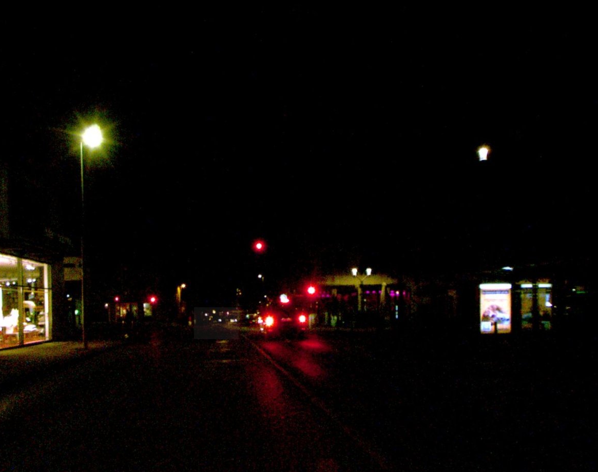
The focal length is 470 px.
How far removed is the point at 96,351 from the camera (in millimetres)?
16470

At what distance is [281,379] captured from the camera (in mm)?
10340

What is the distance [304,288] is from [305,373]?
115 feet

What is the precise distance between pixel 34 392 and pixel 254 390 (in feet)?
15.1

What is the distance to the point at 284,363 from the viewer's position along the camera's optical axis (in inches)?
528

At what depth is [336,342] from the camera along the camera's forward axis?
20.9 m

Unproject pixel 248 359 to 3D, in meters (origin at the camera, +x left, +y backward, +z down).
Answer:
(1.65, -14.70, 3.99)

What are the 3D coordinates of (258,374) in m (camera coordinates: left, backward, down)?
(1.01, -11.33, 3.43)

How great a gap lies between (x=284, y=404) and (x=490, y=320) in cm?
1334

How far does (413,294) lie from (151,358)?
1097 inches

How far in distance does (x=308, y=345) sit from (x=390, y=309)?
20.8 m

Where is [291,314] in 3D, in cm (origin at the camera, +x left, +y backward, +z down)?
(44, -2213, 373)

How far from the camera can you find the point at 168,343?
2200 centimetres

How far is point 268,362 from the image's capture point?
13.6 m

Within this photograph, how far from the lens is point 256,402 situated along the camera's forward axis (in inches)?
313

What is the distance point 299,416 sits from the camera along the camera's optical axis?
6.81 m

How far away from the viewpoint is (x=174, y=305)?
197 feet
